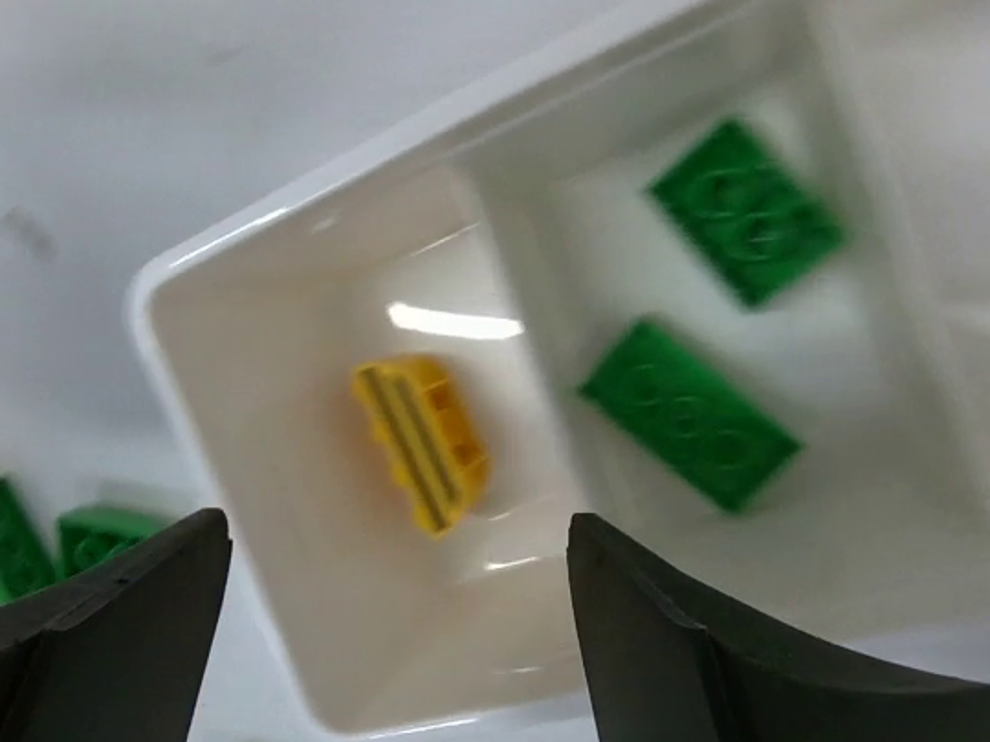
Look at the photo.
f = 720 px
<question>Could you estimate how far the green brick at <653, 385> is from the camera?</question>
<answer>22.9 cm</answer>
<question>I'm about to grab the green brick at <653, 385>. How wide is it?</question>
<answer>3.1 cm</answer>
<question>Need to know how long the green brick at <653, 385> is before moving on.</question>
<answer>6.3 cm</answer>
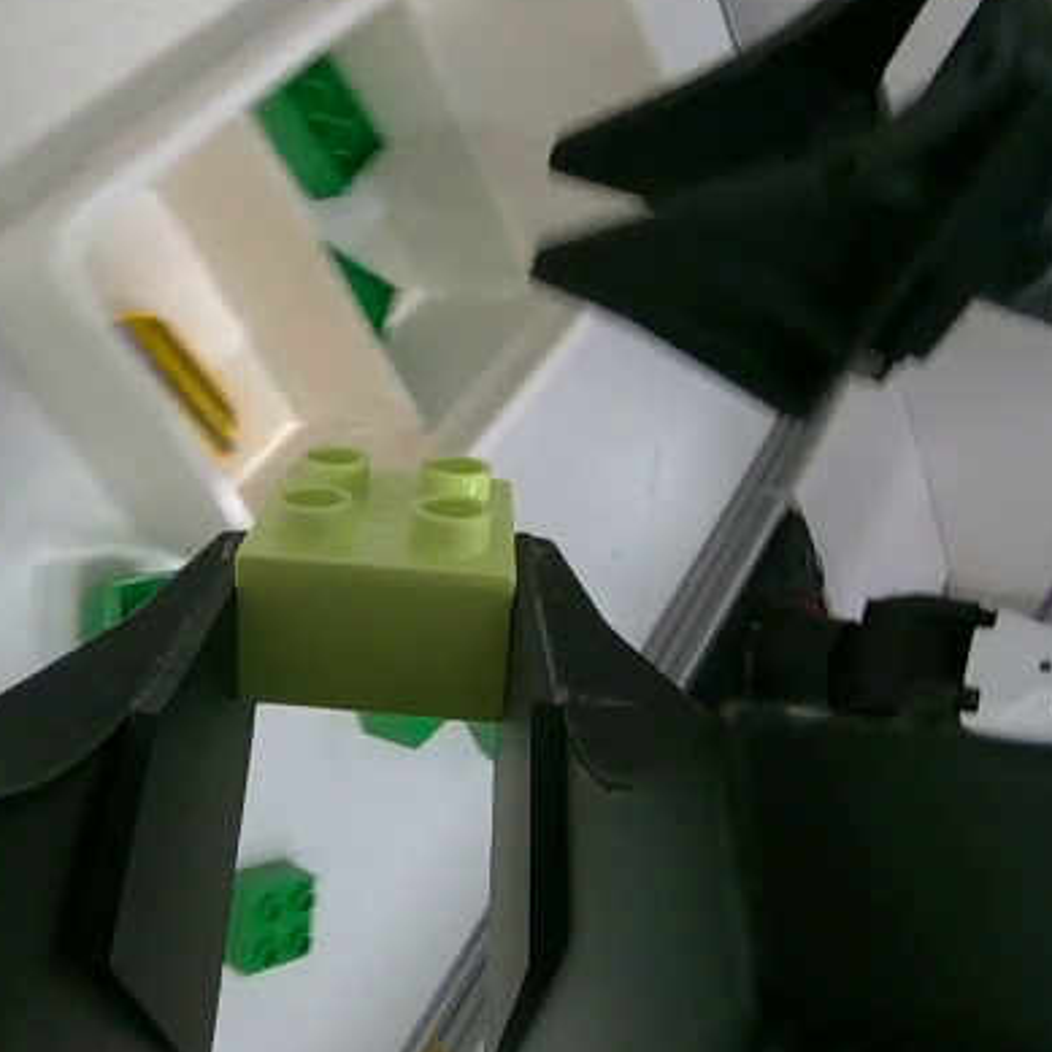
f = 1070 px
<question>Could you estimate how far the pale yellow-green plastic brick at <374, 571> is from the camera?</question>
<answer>11.9 cm</answer>
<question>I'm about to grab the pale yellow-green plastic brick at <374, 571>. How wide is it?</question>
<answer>3.1 cm</answer>
